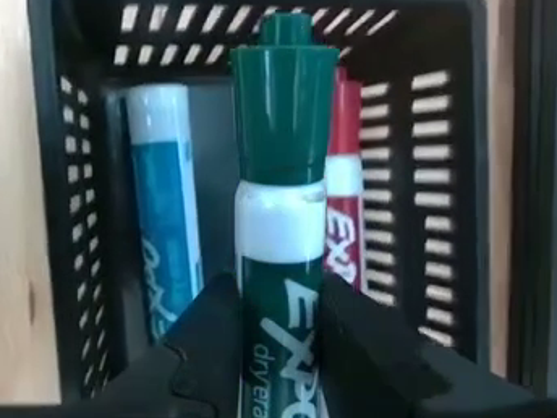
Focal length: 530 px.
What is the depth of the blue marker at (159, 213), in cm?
15.3
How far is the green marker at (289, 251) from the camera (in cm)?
9.2
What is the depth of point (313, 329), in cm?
9.4
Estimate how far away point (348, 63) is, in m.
0.165
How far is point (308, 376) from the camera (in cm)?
9.5
